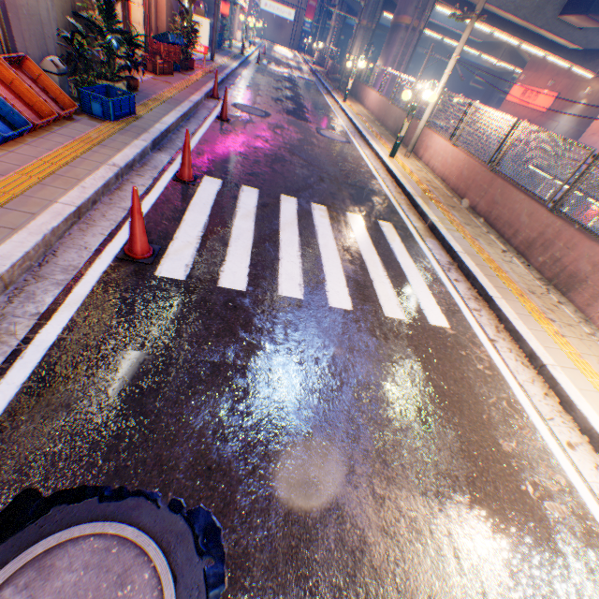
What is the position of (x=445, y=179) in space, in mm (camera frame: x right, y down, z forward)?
(4868, -3997, 9953)

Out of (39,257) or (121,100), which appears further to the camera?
(121,100)

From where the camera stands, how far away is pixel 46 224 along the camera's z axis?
130 inches

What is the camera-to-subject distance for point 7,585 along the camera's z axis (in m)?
1.56

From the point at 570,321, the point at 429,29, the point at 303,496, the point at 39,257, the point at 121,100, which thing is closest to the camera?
the point at 303,496

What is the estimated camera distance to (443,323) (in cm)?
444

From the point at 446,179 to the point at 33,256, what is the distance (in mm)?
10823

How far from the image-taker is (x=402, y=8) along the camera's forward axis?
20.3 metres

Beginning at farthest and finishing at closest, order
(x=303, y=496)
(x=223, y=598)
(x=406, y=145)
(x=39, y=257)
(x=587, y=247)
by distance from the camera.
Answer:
(x=406, y=145) > (x=587, y=247) > (x=39, y=257) > (x=303, y=496) > (x=223, y=598)

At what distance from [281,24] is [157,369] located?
7290 centimetres

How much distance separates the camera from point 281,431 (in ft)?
8.41

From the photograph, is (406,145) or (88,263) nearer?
(88,263)

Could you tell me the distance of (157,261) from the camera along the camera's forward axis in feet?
12.1

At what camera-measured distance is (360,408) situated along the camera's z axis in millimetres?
2957

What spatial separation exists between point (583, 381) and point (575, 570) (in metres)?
2.48

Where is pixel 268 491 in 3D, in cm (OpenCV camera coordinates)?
(-23, 142, 221)

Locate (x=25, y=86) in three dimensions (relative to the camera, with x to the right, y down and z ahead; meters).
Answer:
(-4.34, -3.38, 4.75)

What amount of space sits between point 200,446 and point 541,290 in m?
6.63

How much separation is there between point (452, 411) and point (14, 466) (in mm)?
3741

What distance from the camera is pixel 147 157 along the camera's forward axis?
18.6ft

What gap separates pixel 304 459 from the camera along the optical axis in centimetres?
245

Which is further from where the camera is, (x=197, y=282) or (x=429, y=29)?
(x=429, y=29)

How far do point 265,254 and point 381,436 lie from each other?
2.87m
